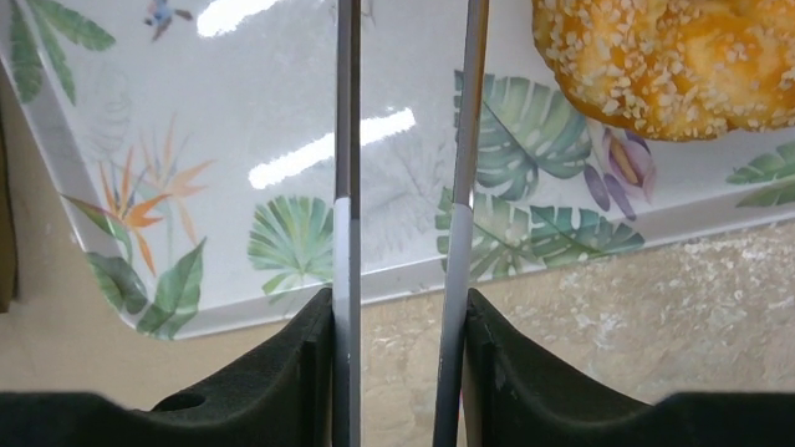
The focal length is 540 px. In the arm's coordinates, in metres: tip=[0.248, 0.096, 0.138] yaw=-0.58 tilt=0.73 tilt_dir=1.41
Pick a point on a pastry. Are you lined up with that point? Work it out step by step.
Pastry: at (708, 35)
Spot straight below the gripper: (489, 219)
Error right in the image ≈ 0.075 m
Error up in the image ≈ 0.071 m
Image right, in the arm's axes = (cos(yaw), sin(yaw)) = (cos(-0.58), sin(-0.58)) = (0.836, -0.548)
Image up, in the arm's axes = (-sin(yaw), cos(yaw)) = (0.548, 0.836)
Move = error right × image right + error up × image up = 0.075 × (0.836, -0.548) + 0.071 × (0.548, 0.836) = (0.102, 0.018) m
Goal = tip + move = (0.248, 0.096) + (0.102, 0.018) = (0.350, 0.114) m
Length of the move = √(0.102² + 0.018²) = 0.104 m
Lined up (within 0.02 m)? 0.104 ≥ 0.02, so no
